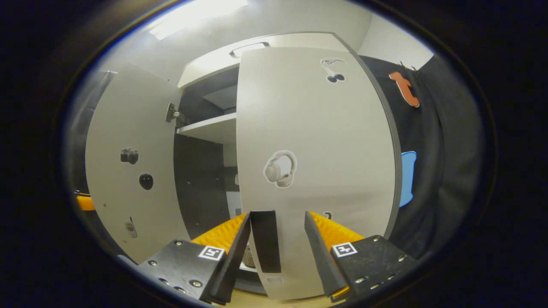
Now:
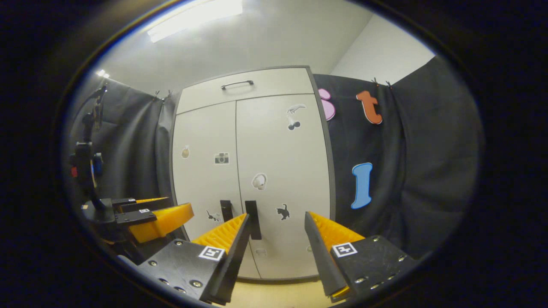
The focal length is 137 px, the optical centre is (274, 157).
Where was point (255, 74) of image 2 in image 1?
[270, 38]
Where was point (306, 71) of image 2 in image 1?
[333, 35]
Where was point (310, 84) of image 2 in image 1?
[342, 45]
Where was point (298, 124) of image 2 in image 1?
[340, 77]
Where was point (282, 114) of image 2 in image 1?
[314, 66]
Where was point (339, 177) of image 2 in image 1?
hidden
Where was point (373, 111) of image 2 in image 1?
[409, 93]
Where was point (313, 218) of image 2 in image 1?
on the gripper
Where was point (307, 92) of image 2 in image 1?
[340, 50]
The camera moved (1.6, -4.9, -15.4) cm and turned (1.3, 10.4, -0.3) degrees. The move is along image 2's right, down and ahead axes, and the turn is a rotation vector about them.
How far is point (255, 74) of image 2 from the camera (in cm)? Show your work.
Match in image 1: (270, 38)
Lens distortion: too large to triangulate
Estimated depth ≈ 40.1 cm
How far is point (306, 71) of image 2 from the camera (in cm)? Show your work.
Match in image 1: (333, 35)
Lens distortion: too large to triangulate
Estimated depth ≈ 40.0 cm
